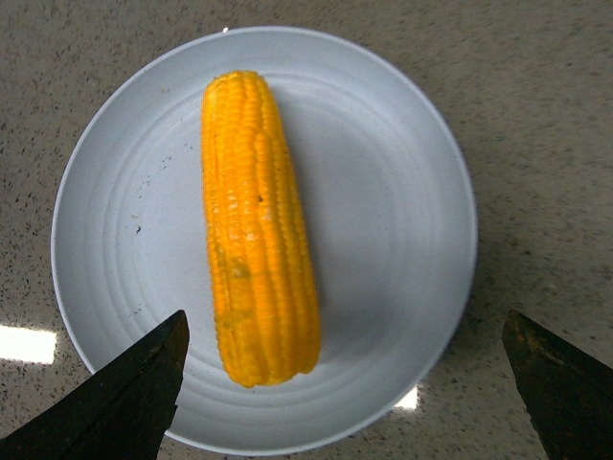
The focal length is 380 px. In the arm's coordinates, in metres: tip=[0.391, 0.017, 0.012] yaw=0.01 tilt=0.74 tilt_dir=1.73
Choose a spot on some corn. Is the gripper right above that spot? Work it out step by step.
Corn: pixel (262, 285)
Spot straight below the gripper: (344, 316)
Gap right in the image: about -0.035 m
Gap up in the image: about 0.013 m
Image right, in the arm's axes = (cos(yaw), sin(yaw)) = (cos(0.01), sin(0.01)) = (1.000, 0.010)
Image up, in the arm's axes = (-sin(yaw), cos(yaw)) = (-0.010, 1.000)
Move = gap right * image right + gap up * image up = -0.035 * (1.000, 0.010) + 0.013 * (-0.010, 1.000) = (-0.035, 0.013) m
Goal = tip + move = (0.391, 0.017) + (-0.035, 0.013) = (0.356, 0.030) m
Length of the move = sqrt((-0.035)^2 + 0.013^2) = 0.037 m
Lined up (within 0.02 m)? 0.037 >= 0.02, so no
